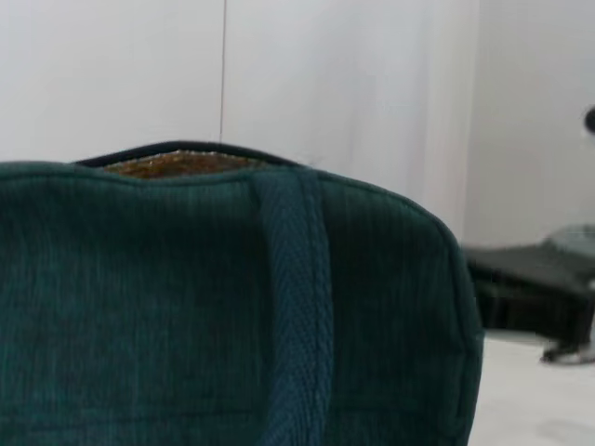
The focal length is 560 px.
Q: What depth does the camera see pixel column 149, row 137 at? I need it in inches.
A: 22.4 in
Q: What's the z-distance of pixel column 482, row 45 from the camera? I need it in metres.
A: 1.579 m
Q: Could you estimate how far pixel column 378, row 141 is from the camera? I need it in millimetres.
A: 1041 mm
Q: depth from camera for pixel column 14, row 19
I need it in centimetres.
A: 44.7 cm
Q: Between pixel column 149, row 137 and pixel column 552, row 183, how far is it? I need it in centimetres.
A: 123.9 cm
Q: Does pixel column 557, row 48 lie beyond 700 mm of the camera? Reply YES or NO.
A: YES
